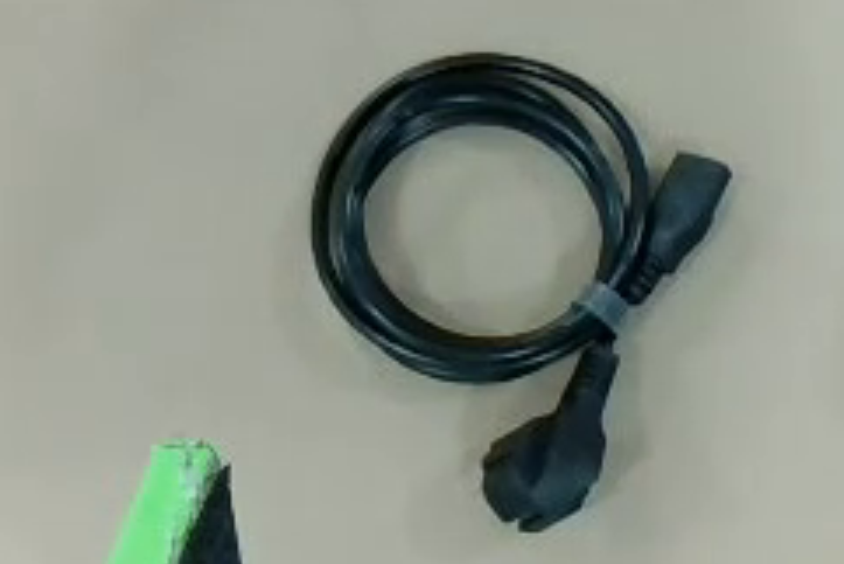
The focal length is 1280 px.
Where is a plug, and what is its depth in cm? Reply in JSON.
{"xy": [695, 183], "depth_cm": 46.8}
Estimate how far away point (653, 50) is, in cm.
50.3
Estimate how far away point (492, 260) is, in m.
0.48
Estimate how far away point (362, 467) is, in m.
0.46
